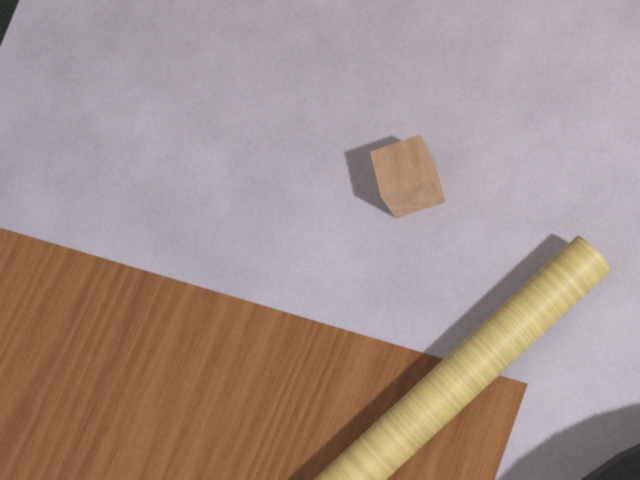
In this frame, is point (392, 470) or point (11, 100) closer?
point (392, 470)

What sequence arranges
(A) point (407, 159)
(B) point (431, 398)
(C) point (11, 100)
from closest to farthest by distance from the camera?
(B) point (431, 398), (A) point (407, 159), (C) point (11, 100)

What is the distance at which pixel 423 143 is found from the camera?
26.17 inches

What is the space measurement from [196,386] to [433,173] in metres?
0.180

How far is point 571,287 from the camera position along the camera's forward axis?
0.605 m

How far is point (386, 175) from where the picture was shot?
660 millimetres

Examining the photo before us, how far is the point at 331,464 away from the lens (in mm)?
614

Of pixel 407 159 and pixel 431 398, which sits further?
pixel 407 159

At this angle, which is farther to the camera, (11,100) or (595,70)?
(11,100)

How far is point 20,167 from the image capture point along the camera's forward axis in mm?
793

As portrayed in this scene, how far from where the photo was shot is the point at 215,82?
0.765 metres

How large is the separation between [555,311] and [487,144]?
0.119 meters

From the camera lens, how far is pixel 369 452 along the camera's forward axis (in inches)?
23.78

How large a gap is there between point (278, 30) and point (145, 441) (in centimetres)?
27.1

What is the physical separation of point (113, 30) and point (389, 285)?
0.284 metres

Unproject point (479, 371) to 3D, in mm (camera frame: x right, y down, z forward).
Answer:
(80, 66, 604)

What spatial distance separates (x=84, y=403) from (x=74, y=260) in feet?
0.311

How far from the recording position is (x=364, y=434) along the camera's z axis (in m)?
0.614

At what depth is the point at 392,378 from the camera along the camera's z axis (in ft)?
2.109

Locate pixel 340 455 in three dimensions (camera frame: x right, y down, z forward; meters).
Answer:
(0.010, 0.110, 0.615)

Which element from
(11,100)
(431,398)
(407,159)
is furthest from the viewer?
(11,100)

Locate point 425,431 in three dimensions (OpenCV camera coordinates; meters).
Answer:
(0.053, 0.096, 0.605)

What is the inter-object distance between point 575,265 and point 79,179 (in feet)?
1.089
